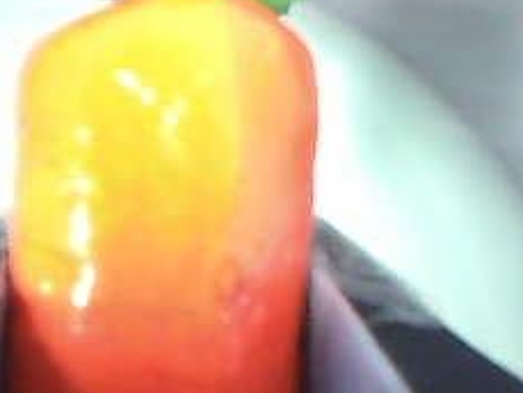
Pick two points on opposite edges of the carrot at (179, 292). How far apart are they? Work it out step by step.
Real size ≈ 3.1 cm
Edge pixels: (12, 286), (302, 297)
Size in the image = √((302 - 12)² + (297 - 286)²) = 290 px
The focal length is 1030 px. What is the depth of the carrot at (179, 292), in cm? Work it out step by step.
Distance from the camera = focal length × real size / size in the image = 1030 × 3.1 / 290 = 11.0 cm
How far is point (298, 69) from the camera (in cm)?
11.3
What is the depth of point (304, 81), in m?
0.114
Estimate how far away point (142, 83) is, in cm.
10.5
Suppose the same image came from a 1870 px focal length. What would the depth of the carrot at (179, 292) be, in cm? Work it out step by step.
Distance from the camera = focal length × real size / size in the image = 1870 × 3.1 / 290 = 20.0 cm
